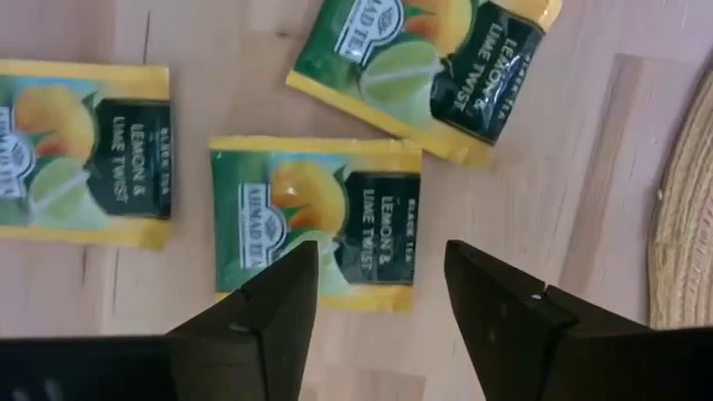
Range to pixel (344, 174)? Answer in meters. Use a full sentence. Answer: From the lens, pixel (344, 174) is about 0.130 meters away.
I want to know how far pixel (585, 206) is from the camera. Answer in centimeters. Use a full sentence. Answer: Pixel (585, 206) appears at a camera distance of 13.4 centimeters.
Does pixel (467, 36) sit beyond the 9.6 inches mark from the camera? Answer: no
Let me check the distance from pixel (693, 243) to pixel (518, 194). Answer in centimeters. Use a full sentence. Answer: The actual distance between pixel (693, 243) and pixel (518, 194) is close to 7.0 centimeters.
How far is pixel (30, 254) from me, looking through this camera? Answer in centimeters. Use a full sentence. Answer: From where the picture was taken, pixel (30, 254) is about 13.8 centimeters away.
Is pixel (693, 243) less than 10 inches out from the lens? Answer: yes
